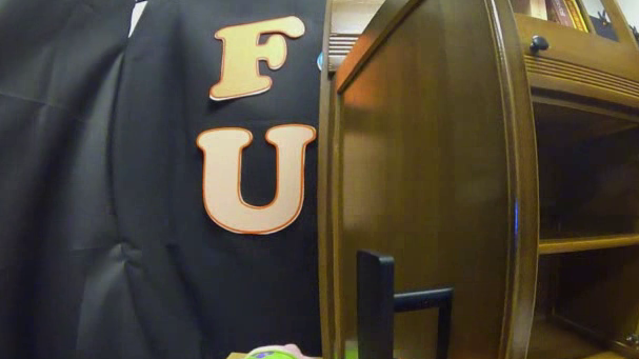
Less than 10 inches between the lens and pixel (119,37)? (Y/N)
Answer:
N
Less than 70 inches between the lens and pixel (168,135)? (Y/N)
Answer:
Y
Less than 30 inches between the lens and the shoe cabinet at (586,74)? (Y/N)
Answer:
Y
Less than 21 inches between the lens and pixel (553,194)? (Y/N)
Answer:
N
